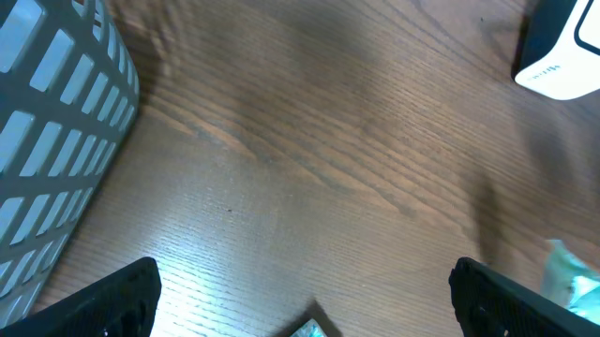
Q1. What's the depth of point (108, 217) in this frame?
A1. 267 mm

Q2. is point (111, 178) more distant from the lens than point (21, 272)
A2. yep

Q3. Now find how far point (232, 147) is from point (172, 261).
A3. 118 mm

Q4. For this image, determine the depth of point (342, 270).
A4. 310 mm

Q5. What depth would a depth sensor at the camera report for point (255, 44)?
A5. 305 mm

